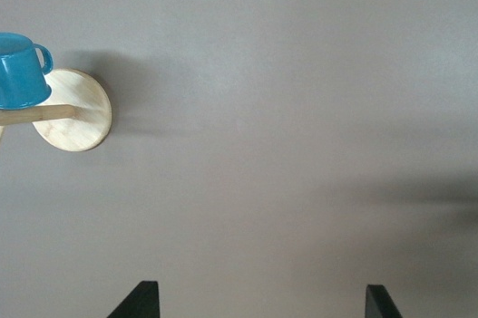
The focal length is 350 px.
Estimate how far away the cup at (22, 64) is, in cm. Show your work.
True size ≈ 8.6 cm
Edge pixels: (22, 35), (22, 108)
Size in the image = 108 - 35 = 73 px
Distance from the camera = focal length * true size / size in the image = 350 * 8.6 / 73 = 41.2 cm
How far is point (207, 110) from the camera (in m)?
0.557
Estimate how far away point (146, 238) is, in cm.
61.0
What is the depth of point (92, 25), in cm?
53.5
